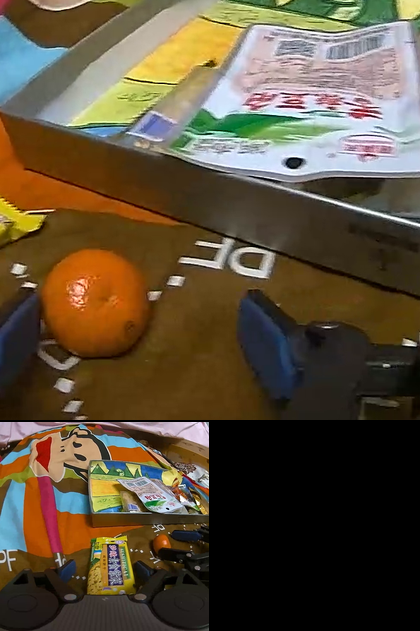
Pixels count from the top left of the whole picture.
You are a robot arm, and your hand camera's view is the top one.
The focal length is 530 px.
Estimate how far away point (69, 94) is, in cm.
27.9
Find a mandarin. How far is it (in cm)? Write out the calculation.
Location: (95, 301)
Endpoints: (90, 248), (103, 358)
Span in pixels = √((103 - 90)² + (358 - 248)²) = 111 px
Actual span ≈ 3.4 cm
Depth = focal length × actual span / span in pixels = 530 × 3.4 / 111 = 16.2 cm
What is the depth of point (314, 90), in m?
0.20
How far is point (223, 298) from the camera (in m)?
0.17
